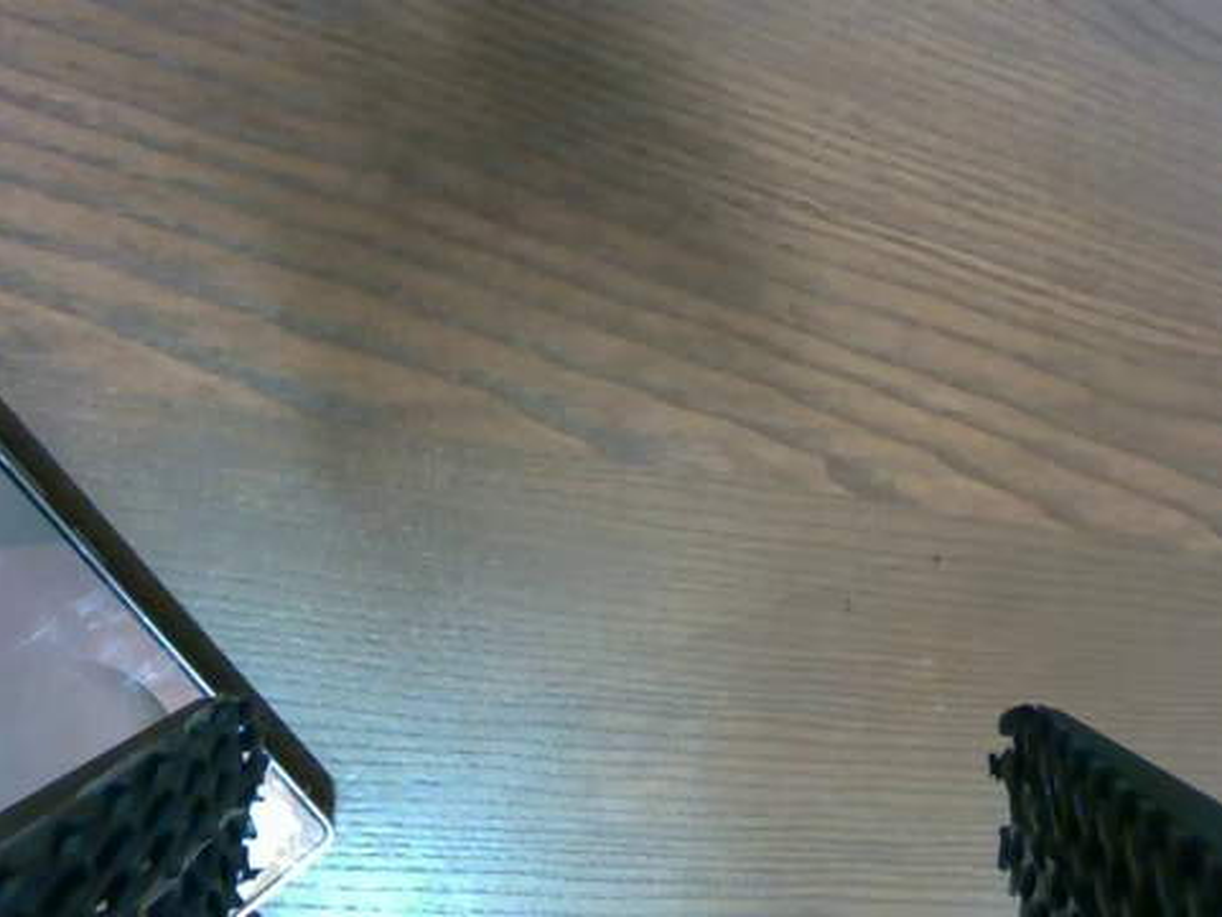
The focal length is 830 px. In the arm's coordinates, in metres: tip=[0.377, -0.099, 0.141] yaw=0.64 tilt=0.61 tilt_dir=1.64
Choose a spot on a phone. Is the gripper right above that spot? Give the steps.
Phone: pixel (11, 666)
Spot straight below the gripper: (463, 602)
Error right in the picture ≈ -0.106 m
Error up in the picture ≈ -0.011 m
Picture right, in the arm's axes = (cos(yaw), sin(yaw)) = (cos(0.64), sin(0.64)) = (0.802, 0.597)
Picture up, in the arm's axes = (-sin(yaw), cos(yaw)) = (-0.597, 0.802)
Move = error right × picture right + error up × picture up = -0.106 × (0.802, 0.597) + (-0.011) × (-0.597, 0.802) = (-0.078, -0.072) m
Target = tip + move = (0.377, -0.099) + (-0.078, -0.072) = (0.299, -0.171) m
Distance to move = √((-0.078)² + (-0.072)²) = 0.106 m
Lined up (within 0.02 m)? 0.106 ≥ 0.02, so no
